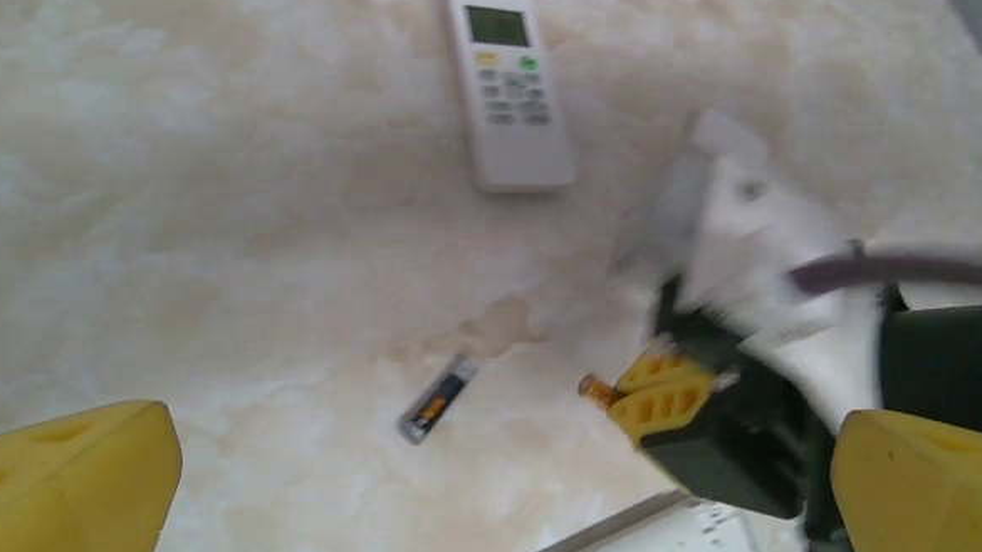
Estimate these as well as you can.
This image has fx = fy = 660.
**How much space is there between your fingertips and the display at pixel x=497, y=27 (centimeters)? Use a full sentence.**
The gap between the jaw tips and the display at pixel x=497, y=27 is about 31.9 centimeters.

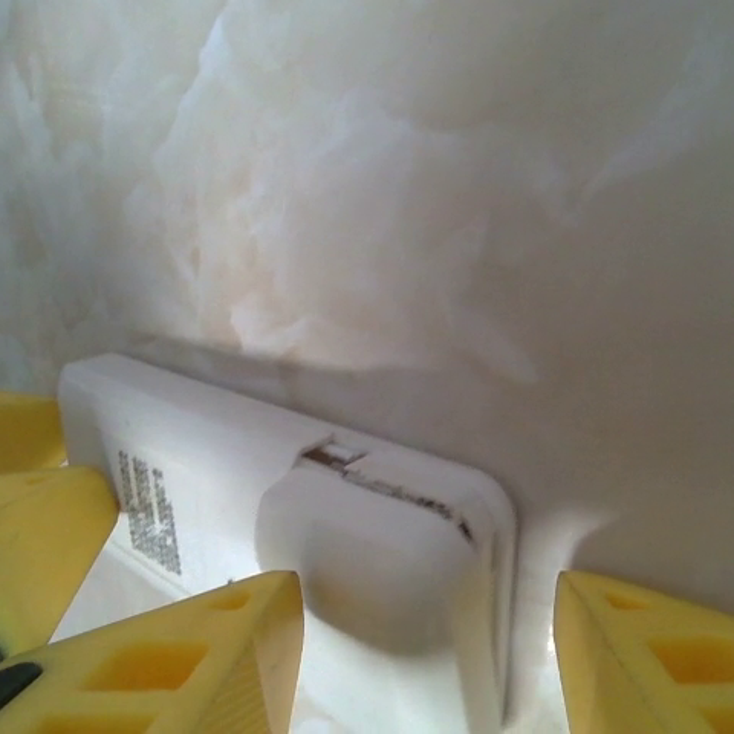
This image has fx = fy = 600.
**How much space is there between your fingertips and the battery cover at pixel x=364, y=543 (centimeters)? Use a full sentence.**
The gap between the jaw tips and the battery cover at pixel x=364, y=543 is about 1.4 centimeters.

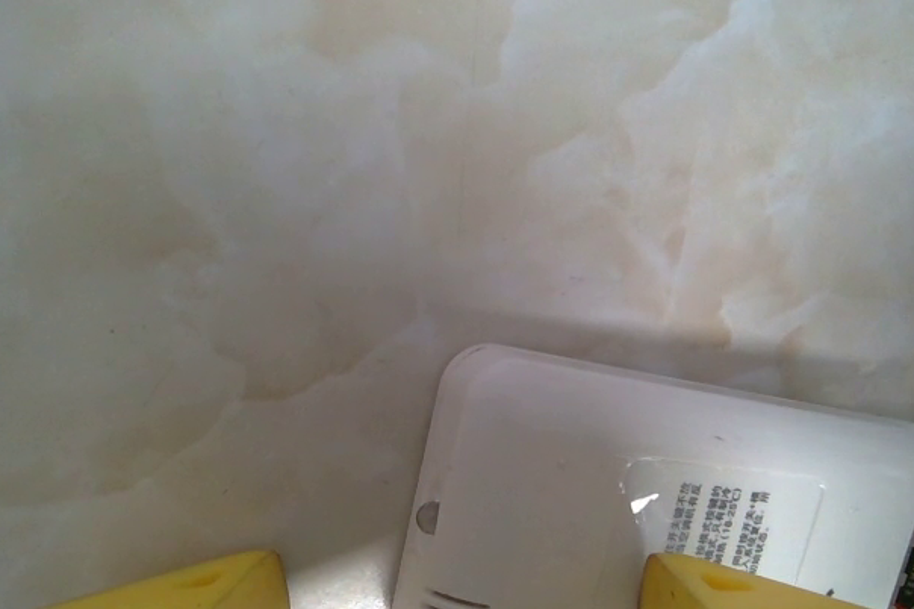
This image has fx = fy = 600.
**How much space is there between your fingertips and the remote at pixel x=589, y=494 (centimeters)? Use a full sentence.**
The gap between the jaw tips and the remote at pixel x=589, y=494 is about 2.4 centimeters.

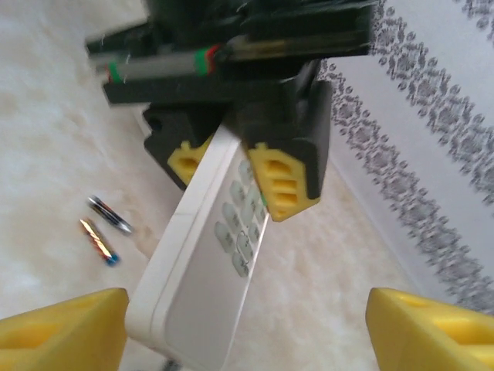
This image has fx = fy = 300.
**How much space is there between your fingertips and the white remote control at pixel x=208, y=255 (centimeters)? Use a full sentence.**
The gap between the jaw tips and the white remote control at pixel x=208, y=255 is about 1.9 centimeters.

